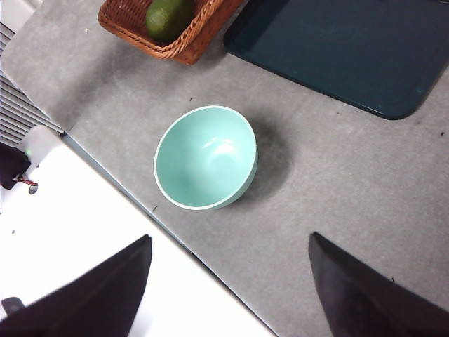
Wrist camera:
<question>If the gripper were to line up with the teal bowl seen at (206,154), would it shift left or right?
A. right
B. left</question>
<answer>B.</answer>
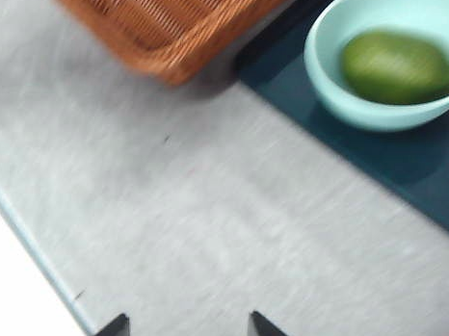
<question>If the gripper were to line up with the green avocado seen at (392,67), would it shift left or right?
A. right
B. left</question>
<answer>A.</answer>
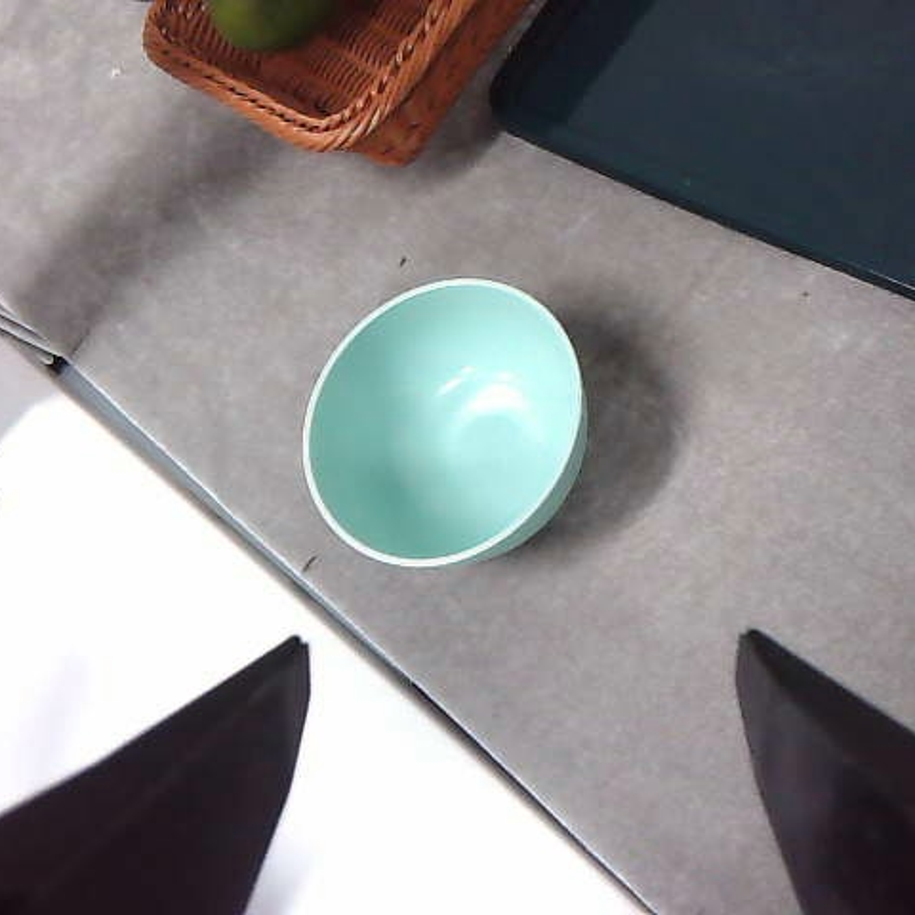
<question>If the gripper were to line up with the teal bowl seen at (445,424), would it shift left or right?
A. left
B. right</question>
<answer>A.</answer>
